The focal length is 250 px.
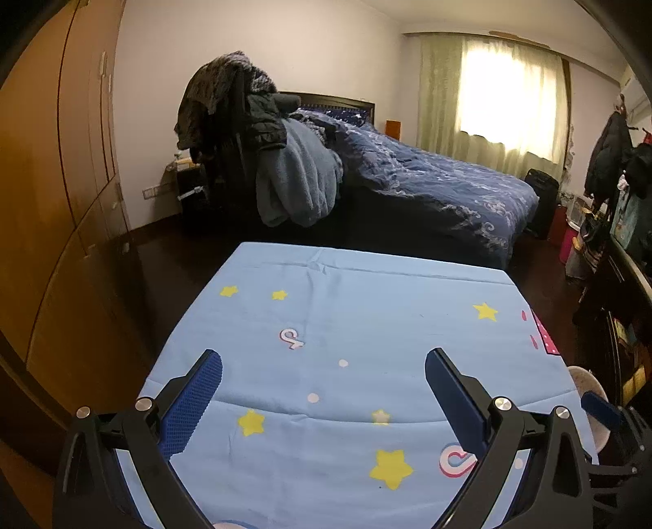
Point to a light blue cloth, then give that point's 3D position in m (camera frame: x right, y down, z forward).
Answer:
[366,325], at (0.058, 0.059, 0.314)

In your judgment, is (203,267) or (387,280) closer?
(387,280)

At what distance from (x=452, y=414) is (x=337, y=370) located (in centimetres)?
18.8

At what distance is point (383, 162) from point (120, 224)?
136.8cm

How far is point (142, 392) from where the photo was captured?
205 millimetres

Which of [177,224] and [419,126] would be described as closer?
[177,224]

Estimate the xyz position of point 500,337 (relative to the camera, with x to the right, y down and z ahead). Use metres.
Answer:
(0.261, 0.084, 0.291)

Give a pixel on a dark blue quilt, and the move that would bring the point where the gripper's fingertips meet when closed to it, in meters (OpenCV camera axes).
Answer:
[428,191], offset (0.345, -0.323, 0.592)

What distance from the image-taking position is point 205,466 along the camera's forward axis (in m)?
0.16

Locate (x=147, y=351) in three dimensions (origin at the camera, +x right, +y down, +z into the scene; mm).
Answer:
(-591, 242, 675)

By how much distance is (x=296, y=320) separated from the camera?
318mm

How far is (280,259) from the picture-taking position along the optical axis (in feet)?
1.45

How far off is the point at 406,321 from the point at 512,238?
1.984 ft

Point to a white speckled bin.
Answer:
(586,379)

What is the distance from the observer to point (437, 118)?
2612 mm

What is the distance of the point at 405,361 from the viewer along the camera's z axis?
0.27 metres

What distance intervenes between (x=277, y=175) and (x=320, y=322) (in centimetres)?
52.5

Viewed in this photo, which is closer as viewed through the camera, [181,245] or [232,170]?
[232,170]

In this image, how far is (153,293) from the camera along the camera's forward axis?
1.14 meters

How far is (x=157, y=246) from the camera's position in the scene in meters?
1.56
